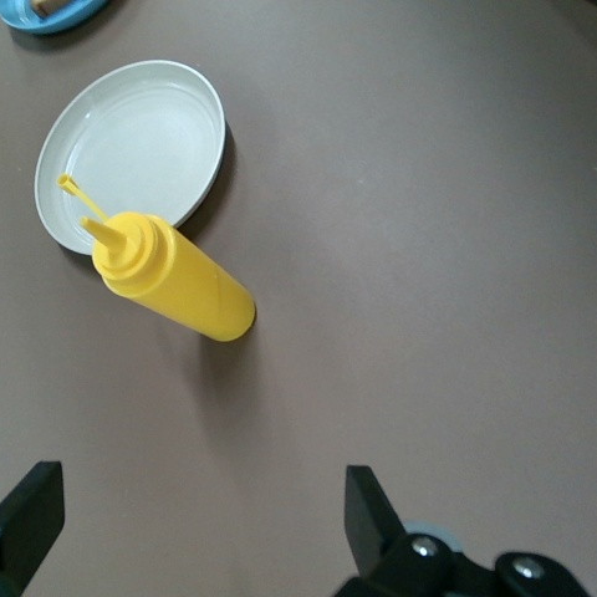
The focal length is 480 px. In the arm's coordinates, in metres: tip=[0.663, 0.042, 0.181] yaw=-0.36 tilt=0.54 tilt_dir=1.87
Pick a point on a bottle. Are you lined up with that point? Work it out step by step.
Bottle: pixel (142, 258)
Where the gripper would land: (314, 461)
Gap right in the picture ~ -0.052 m
Gap up in the picture ~ 0.101 m
Picture right, in the arm's axes = (cos(yaw), sin(yaw)) = (cos(-0.36), sin(-0.36)) = (0.936, -0.352)
Picture up, in the arm's axes = (-sin(yaw), cos(yaw)) = (0.352, 0.936)
Move = gap right * picture right + gap up * picture up = -0.052 * (0.936, -0.352) + 0.101 * (0.352, 0.936) = (-0.013, 0.113) m
Goal = tip + move = (0.663, 0.042) + (-0.013, 0.113) = (0.650, 0.155) m
Distance to move = sqrt((-0.013)**2 + 0.113**2) = 0.114 m
Lined up (within 0.02 m)? 0.114 >= 0.02, so no
